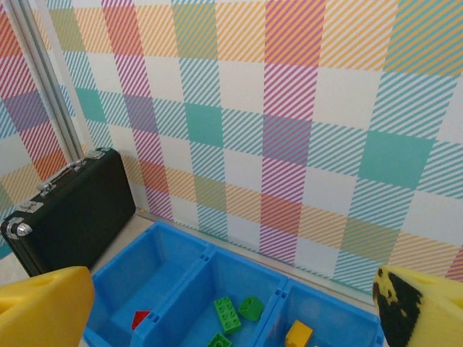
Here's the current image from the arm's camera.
Question: A puck slides from the black case located at 63,228 horizontally toward the left border of the image. Will it go over the image's central vertical line?
Answer: No

Question: In the camera image, the small green block located at 228,318 is present on which side of the yellow brick located at 299,335: left or right?
Answer: Left

Question: Does the yellow brick located at 299,335 sit sideways between the small green block located at 228,318 and the image's right edge?
Answer: Yes

Question: To tow the black case located at 63,228 toward the nearer side edge of the picture, do you pull it left?
Answer: Yes

